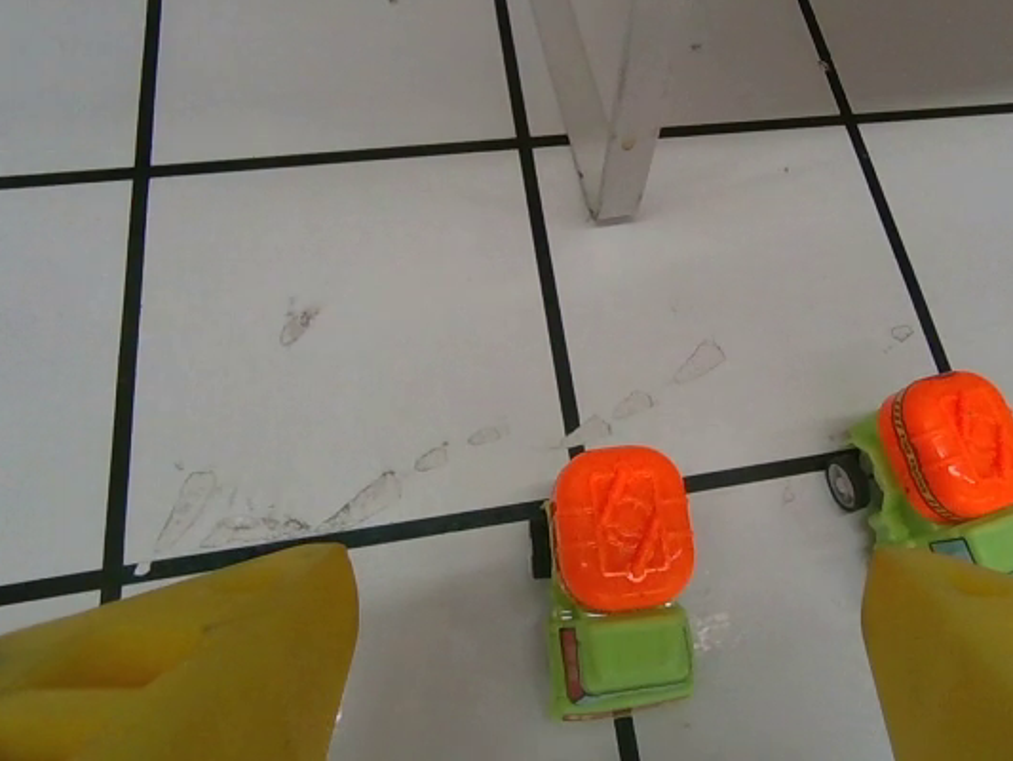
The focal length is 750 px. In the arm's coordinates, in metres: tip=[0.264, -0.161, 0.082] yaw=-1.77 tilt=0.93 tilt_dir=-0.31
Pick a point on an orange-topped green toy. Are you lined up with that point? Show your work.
Orange-topped green toy: pixel (612, 546)
Where the gripper would land if lowered straight down: (570, 611)
Offset right in the picture ≈ 0.007 m
Offset up in the picture ≈ 0.011 m
Picture right, in the arm's axes = (cos(yaw), sin(yaw)) = (cos(-1.77), sin(-1.77)) = (-0.198, -0.980)
Picture up, in the arm's axes = (-sin(yaw), cos(yaw)) = (0.980, -0.198)
Move = offset right * picture right + offset up * picture up = 0.007 * (-0.198, -0.980) + 0.011 * (0.980, -0.198) = (0.009, -0.009) m
New position = tip + move = (0.264, -0.161) + (0.009, -0.009) = (0.273, -0.170) m
Length of the move = sqrt(0.009^2 + (-0.009)^2) = 0.013 m
Lined up (within 0.02 m)? 0.013 < 0.02, so yes
